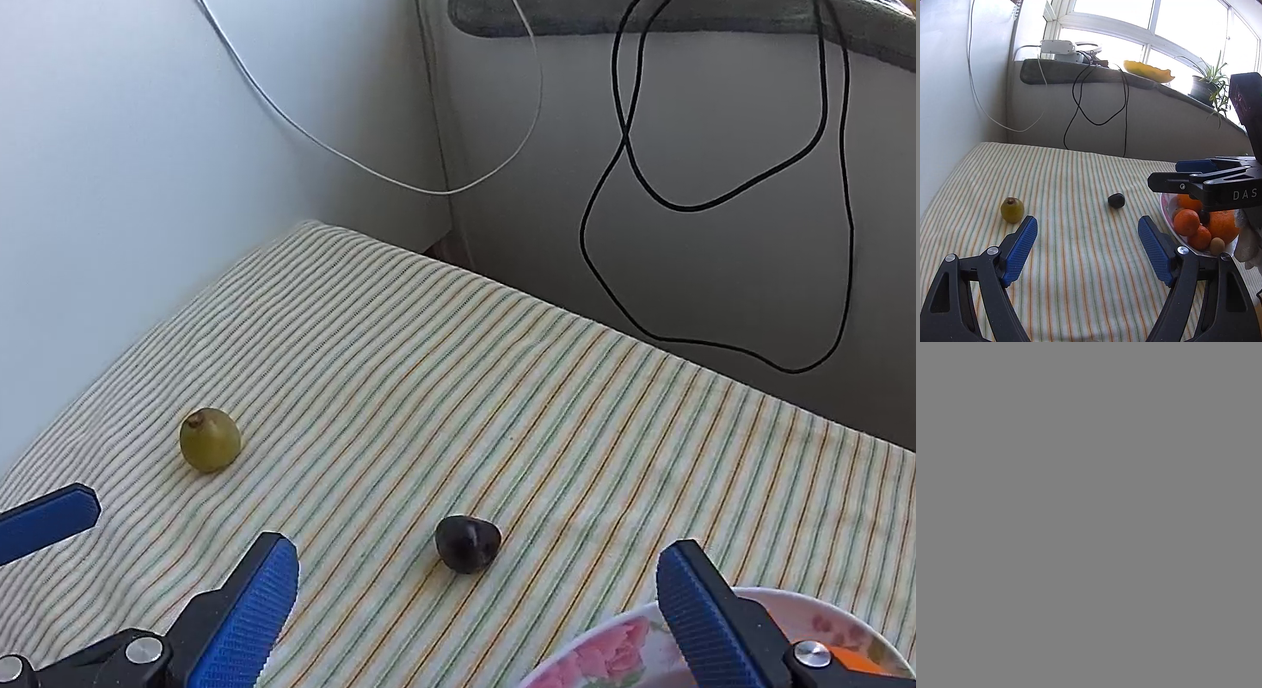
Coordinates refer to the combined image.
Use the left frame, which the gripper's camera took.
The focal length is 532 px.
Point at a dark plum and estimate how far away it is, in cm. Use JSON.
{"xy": [466, 541], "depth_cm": 19.8}
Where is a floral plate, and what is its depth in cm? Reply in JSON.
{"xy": [560, 685], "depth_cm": 15.0}
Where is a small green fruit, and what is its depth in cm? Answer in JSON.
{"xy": [210, 442], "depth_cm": 25.1}
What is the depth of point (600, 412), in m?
0.252
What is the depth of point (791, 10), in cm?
22.8
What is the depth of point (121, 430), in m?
0.286
